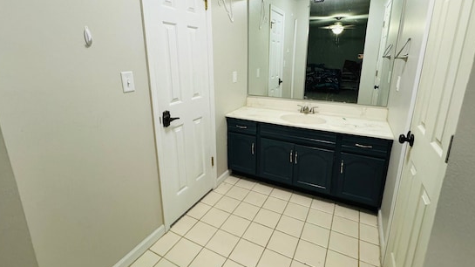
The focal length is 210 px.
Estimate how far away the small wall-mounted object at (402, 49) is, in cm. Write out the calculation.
Edges: (410, 37), (396, 59)
Real span: about 19.1 cm
Span in pixels = sqrt((410 - 396)^2 + (59 - 37)^2) = 26 px
Depth = focal length * real span / span in pixels = 210 * 19.1 / 26 = 154.3 cm
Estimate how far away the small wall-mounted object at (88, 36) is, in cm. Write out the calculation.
Edges: (85, 26), (89, 47)
Real span: about 11.2 cm
Span in pixels = sqrt((89 - 85)^2 + (47 - 26)^2) = 21 px
Depth = focal length * real span / span in pixels = 210 * 11.2 / 21 = 112.0 cm
